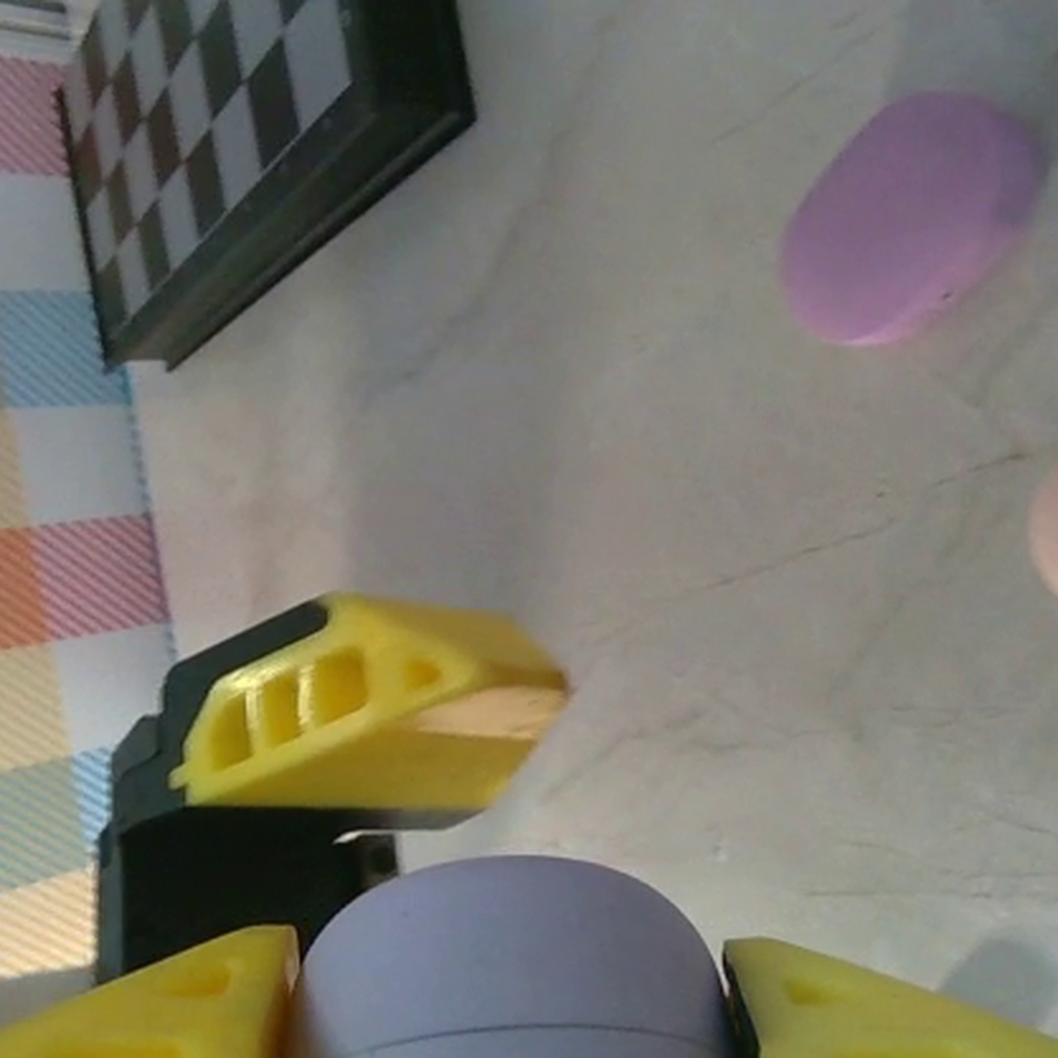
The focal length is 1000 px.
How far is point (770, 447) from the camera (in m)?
0.290
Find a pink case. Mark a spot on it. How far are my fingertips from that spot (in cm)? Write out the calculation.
Where the fingertips would meet: pixel (511, 988), depth: about 9.3 cm
Pink case: pixel (927, 196), depth: about 21.6 cm
Ahead = object depth - fingertip depth = 21.6 - 9.3 = 12.3 cm
Right of the fingertips: about 9.3 cm
Down from the fingertips: about -12.6 cm
Distance = sqrt(ahead^2 + right^2 + down^2) = sqrt(12.3^2 + 9.3^2 + (-12.6)^2) = 19.9 cm
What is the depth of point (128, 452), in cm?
78.4
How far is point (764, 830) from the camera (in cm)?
31.6
